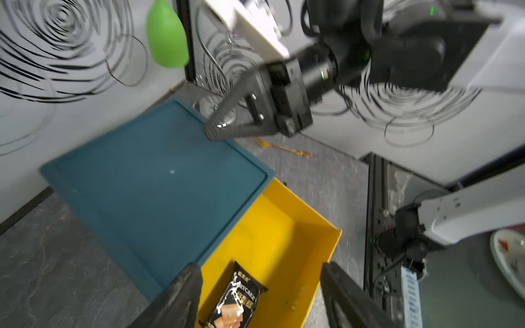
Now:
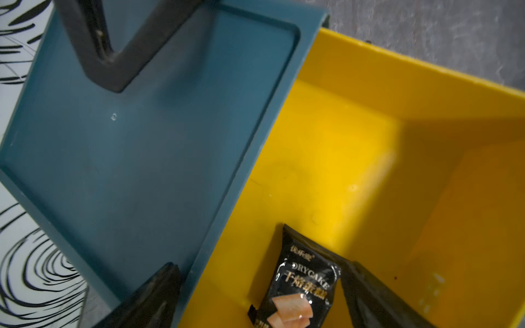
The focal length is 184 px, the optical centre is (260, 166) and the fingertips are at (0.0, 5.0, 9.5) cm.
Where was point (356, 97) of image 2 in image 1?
[279, 206]
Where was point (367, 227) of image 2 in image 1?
[277, 270]
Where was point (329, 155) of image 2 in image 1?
[263, 229]
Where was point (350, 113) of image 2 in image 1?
[275, 212]
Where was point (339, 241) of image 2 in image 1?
[262, 277]
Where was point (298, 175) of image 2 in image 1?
[246, 235]
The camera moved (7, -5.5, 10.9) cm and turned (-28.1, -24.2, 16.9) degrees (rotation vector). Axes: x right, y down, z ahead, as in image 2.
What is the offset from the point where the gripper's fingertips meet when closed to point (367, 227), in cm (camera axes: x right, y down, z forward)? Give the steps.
Same point in image 1: (277, 270)
Lens distortion: small, but non-square pixels can throw off triangulation
Depth ≈ 13.4 cm
Right of the camera ≈ 7.8 cm
Down from the camera ≈ 4.2 cm
Offset = (right, down, depth) - fingertips = (7.8, 4.2, 13.4) - (0.0, 5.0, 9.5) = (7.8, -0.8, 3.9) cm
Would the fingertips close on that exact spot? no
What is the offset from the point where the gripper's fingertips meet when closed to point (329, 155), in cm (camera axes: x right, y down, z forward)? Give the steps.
Same point in image 1: (263, 229)
Lens distortion: small, but non-square pixels can throw off triangulation
Depth ≈ 14.3 cm
Right of the camera = (x - centre x) × depth / focal length = (329 - 260) × 14.3 / 184 = 5.4 cm
Down from the camera = (y - centre y) × depth / focal length = (155 - 166) × 14.3 / 184 = -0.9 cm
Offset = (right, down, depth) - fingertips = (5.4, -0.9, 14.3) - (0.0, 5.0, 9.5) = (5.4, -5.9, 4.8) cm
Would the fingertips close on that exact spot? no
